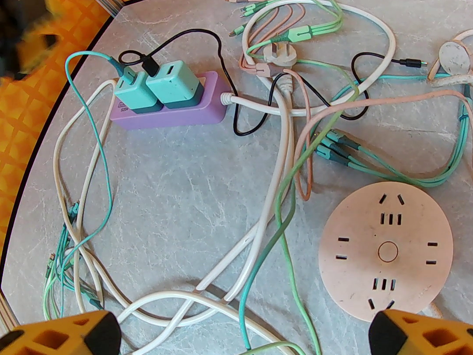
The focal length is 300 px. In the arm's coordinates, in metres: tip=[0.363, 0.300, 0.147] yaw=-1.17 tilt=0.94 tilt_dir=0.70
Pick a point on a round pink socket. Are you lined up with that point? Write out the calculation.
Round pink socket: pixel (384, 250)
Going straight down, the gripper lands at: (308, 306)
Gap right in the image ≈ 0.060 m
Gap up in the image ≈ 0.034 m
Image right, in the arm's axes = (cos(yaw), sin(yaw)) = (cos(-1.17), sin(-1.17)) = (0.390, -0.921)
Image up, in the arm's axes = (-sin(yaw), cos(yaw)) = (0.921, 0.390)
Move = gap right × image right + gap up × image up = 0.060 × (0.390, -0.921) + 0.034 × (0.921, 0.390) = (0.055, -0.042) m
Goal = tip + move = (0.363, 0.300) + (0.055, -0.042) = (0.418, 0.258) m
Length of the move = √(0.055² + (-0.042)²) = 0.069 m
Lined up (within 0.02 m)? 0.069 ≥ 0.02, so no
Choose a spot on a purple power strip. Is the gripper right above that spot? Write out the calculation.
Purple power strip: pixel (168, 111)
Going straight down, the gripper lands at: (308, 306)
Gap right in the image ≈ -0.125 m
Gap up in the image ≈ 0.193 m
Image right, in the arm's axes = (cos(yaw), sin(yaw)) = (cos(-1.17), sin(-1.17)) = (0.390, -0.921)
Image up, in the arm's axes = (-sin(yaw), cos(yaw)) = (0.921, 0.390)
Move = gap right × image right + gap up × image up = -0.125 × (0.390, -0.921) + 0.193 × (0.921, 0.390) = (0.129, 0.190) m
Goal = tip + move = (0.363, 0.300) + (0.129, 0.190) = (0.492, 0.490) m
Length of the move = √(0.129² + 0.190²) = 0.230 m
Lined up (within 0.02 m)? 0.230 ≥ 0.02, so no
